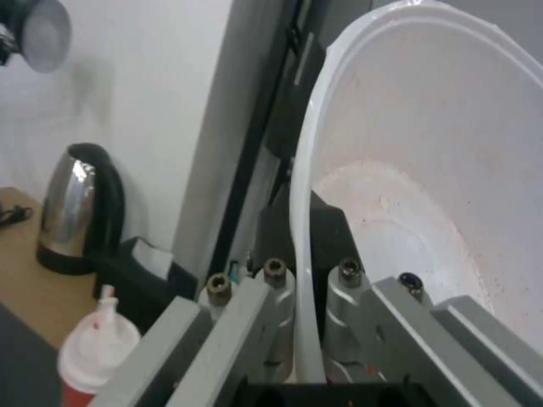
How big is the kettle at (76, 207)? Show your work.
Actual size ≈ 19.5 cm
Edge pixels: (43, 203), (124, 215)
Size in pixels = √((124 − 43)² + (215 − 203)²) = 82 px
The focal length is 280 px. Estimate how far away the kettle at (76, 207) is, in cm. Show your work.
Depth = focal length × actual size ÷ size in pixels = 280 × 19.5 ÷ 82 = 66.6 cm
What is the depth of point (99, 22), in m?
0.707
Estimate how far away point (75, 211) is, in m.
0.649
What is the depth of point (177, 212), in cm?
72.9
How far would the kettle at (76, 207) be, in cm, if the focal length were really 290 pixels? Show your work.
Depth = focal length × actual size ÷ size in pixels = 290 × 19.5 ÷ 82 = 69.0 cm
